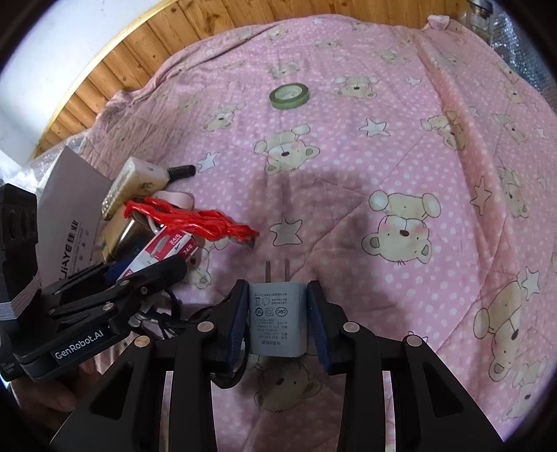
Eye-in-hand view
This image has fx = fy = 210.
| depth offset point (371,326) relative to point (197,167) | -10.6 cm |
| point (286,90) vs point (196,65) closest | point (286,90) |
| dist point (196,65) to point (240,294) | 53.1 cm |
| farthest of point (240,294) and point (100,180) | point (100,180) |
